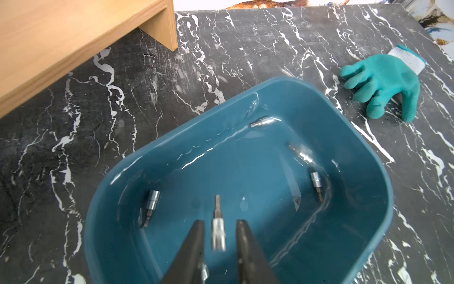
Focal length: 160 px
1. The distance from the gripper fingertips to the teal rubber-coated work glove at [383, 76] is what in millimetres?
376 millimeters
